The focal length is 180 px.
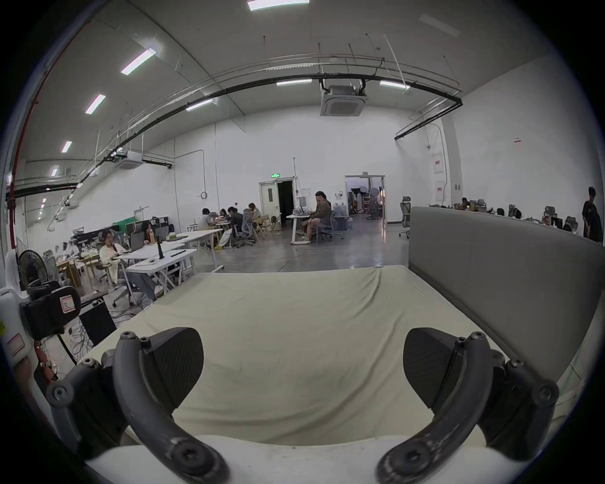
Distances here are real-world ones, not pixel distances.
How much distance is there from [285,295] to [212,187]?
25.226 ft

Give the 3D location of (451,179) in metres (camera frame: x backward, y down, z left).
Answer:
(-5.232, -2.502, -5.944)

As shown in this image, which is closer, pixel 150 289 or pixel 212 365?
pixel 212 365

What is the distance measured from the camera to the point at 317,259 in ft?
11.523

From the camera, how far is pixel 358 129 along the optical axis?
6.323 m

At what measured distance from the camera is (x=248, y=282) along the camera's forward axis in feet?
4.416

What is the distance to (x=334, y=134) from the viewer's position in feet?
21.181

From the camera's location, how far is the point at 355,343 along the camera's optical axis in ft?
2.113

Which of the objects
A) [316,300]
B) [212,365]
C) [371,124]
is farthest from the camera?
[371,124]

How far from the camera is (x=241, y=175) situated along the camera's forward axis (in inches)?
274.71

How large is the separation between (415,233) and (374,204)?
671.2 centimetres

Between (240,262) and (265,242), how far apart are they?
6.146ft

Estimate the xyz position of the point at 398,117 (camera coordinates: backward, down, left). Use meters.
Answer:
(-5.976, -5.550, -4.268)

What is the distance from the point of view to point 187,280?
1415 mm

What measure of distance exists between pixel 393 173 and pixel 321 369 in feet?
26.001

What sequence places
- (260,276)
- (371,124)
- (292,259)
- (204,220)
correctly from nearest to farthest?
(260,276)
(292,259)
(204,220)
(371,124)

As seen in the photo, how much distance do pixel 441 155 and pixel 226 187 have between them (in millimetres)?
9367

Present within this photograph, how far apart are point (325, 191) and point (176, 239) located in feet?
19.329

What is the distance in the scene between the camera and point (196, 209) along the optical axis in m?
7.354

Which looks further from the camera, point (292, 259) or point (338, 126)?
point (338, 126)

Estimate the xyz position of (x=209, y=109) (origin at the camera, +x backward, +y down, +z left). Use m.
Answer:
(-5.185, -5.257, 3.687)

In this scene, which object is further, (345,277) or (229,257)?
(229,257)

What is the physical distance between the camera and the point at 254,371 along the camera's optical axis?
20.89 inches
